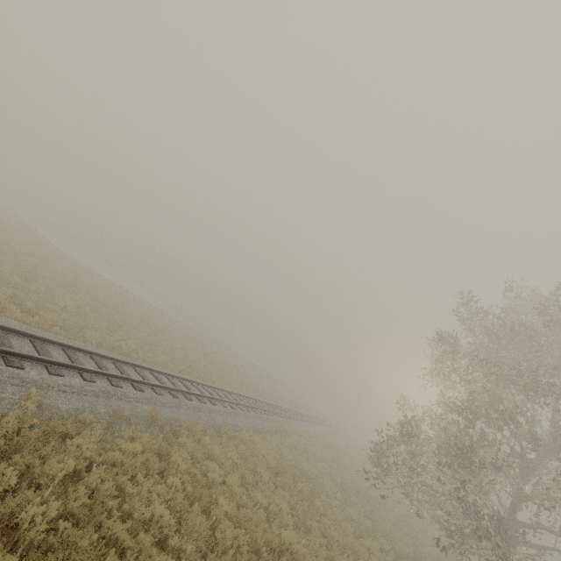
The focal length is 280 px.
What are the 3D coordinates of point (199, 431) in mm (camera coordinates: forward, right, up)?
(11383, -3290, -6136)

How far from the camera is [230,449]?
487 inches

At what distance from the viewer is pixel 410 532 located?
57.1 ft

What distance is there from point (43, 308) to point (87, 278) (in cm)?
1765

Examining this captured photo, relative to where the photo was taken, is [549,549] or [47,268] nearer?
[549,549]

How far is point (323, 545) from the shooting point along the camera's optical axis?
33.0 ft

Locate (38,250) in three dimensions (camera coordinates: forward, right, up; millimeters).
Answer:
(25906, -22385, 2793)

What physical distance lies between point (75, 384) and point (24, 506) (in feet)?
14.2

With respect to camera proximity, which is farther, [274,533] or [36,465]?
[274,533]

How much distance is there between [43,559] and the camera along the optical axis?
4.12 m

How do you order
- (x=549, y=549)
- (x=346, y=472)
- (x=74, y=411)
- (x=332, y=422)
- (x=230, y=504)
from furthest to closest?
(x=332, y=422) > (x=346, y=472) > (x=549, y=549) > (x=230, y=504) > (x=74, y=411)

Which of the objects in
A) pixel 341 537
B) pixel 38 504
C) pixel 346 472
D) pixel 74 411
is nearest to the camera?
pixel 38 504

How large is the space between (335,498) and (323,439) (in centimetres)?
1518

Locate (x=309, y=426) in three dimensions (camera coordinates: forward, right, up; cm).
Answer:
(3002, 314, -1562)

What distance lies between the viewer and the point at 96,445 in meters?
7.32

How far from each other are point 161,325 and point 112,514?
90.6 feet

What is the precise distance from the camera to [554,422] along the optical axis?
46.0 feet

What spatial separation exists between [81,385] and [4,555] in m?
5.26

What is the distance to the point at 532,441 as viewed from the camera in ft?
37.9

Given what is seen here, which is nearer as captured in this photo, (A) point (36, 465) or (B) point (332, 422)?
(A) point (36, 465)

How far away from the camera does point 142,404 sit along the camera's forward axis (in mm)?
10320
